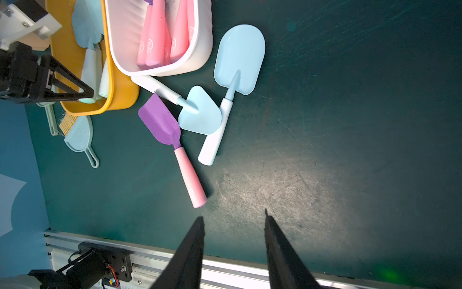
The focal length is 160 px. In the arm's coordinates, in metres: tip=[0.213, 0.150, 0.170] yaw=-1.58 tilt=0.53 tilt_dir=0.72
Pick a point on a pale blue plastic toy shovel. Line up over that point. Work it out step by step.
Pale blue plastic toy shovel: at (241, 49)
Going straight down, the gripper lands at: (270, 165)
Gap right in the image ~ -0.043 m
Gap up in the image ~ 0.159 m
Image right, in the arm's axes = (cos(yaw), sin(yaw)) = (cos(-1.58), sin(-1.58)) = (-0.009, -1.000)
Image up, in the arm's axes = (-sin(yaw), cos(yaw)) = (1.000, -0.009)
Move = gap right * image right + gap up * image up = -0.043 * (-0.009, -1.000) + 0.159 * (1.000, -0.009) = (0.159, 0.042) m
Target = tip + move = (0.213, 0.150) + (0.159, 0.042) = (0.372, 0.192) m
Distance to move = sqrt(0.159**2 + 0.042**2) = 0.164 m
Lined up before the move (within 0.02 m)? 0.164 >= 0.02, so no
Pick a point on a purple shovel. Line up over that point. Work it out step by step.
Purple shovel: at (156, 116)
Going straight down, the gripper lands at: (270, 165)
Gap right in the image ~ -0.205 m
Gap up in the image ~ 0.069 m
Image right, in the arm's axes = (cos(yaw), sin(yaw)) = (cos(-1.58), sin(-1.58)) = (-0.009, -1.000)
Image up, in the arm's axes = (-sin(yaw), cos(yaw)) = (1.000, -0.009)
Move = gap right * image right + gap up * image up = -0.205 * (-0.009, -1.000) + 0.069 * (1.000, -0.009) = (0.071, 0.204) m
Target = tip + move = (0.213, 0.150) + (0.071, 0.204) = (0.284, 0.354) m
Distance to move = sqrt(0.071**2 + 0.204**2) = 0.216 m
Lined up before the move (within 0.02 m)? 0.216 >= 0.02, so no
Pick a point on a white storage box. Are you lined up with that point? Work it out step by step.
White storage box: at (125, 12)
Going straight down, the gripper lands at: (270, 165)
Gap right in the image ~ -0.236 m
Gap up in the image ~ 0.230 m
Image right, in the arm's axes = (cos(yaw), sin(yaw)) = (cos(-1.58), sin(-1.58)) = (-0.009, -1.000)
Image up, in the arm's axes = (-sin(yaw), cos(yaw)) = (1.000, -0.009)
Move = gap right * image right + gap up * image up = -0.236 * (-0.009, -1.000) + 0.230 * (1.000, -0.009) = (0.232, 0.234) m
Target = tip + move = (0.213, 0.150) + (0.232, 0.234) = (0.445, 0.384) m
Distance to move = sqrt(0.232**2 + 0.234**2) = 0.330 m
Lined up (within 0.02 m)? 0.330 >= 0.02, so no
